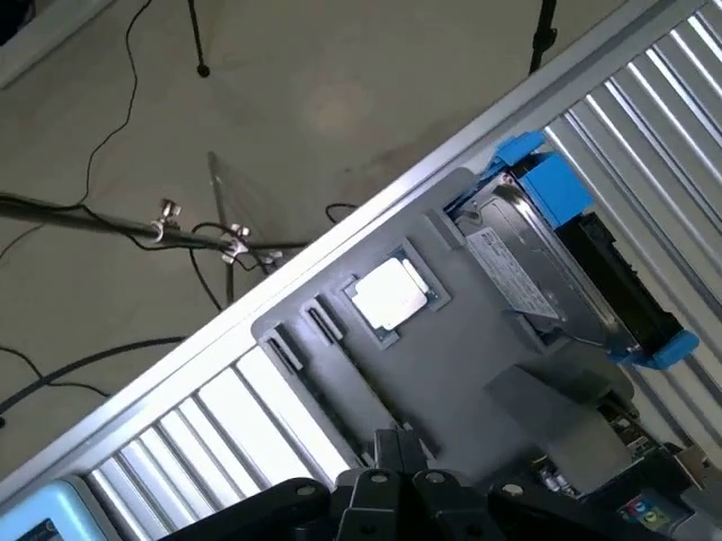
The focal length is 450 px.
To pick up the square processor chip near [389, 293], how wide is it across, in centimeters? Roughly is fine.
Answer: Approx. 5 centimeters.
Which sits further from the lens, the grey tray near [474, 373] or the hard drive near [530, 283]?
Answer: The grey tray.
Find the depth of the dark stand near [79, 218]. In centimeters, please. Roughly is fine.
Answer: Approx. 36 centimeters.
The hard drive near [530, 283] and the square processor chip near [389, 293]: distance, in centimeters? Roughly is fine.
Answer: Approx. 11 centimeters.
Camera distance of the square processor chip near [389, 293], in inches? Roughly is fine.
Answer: Approx. 13 inches.
